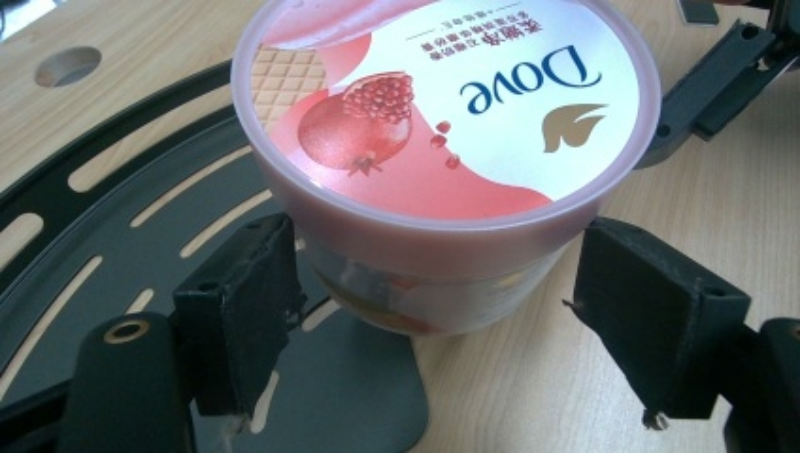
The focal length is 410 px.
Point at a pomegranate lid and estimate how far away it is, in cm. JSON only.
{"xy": [448, 110], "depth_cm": 7.6}
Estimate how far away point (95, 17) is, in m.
0.349
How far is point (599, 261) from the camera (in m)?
0.085
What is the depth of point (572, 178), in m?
0.069
